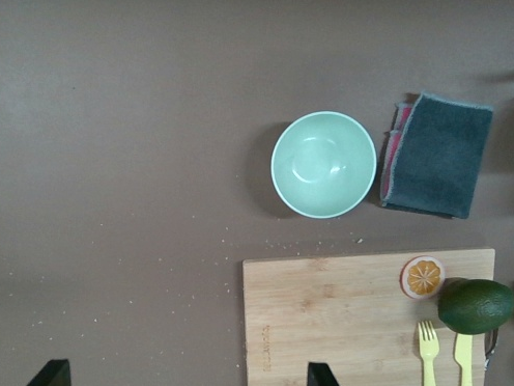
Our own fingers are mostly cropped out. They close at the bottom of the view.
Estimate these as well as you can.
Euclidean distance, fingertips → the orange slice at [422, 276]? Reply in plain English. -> The orange slice at [422, 276] is 44.6 centimetres away.
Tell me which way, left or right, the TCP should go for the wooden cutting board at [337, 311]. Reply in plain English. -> Should be right.
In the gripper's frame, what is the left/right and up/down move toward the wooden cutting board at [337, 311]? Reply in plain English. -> Shift 16.9 centimetres right and 9.5 centimetres down.
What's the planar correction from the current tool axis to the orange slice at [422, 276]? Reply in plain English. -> The gripper should go 27.7 centimetres right and 4.6 centimetres down.
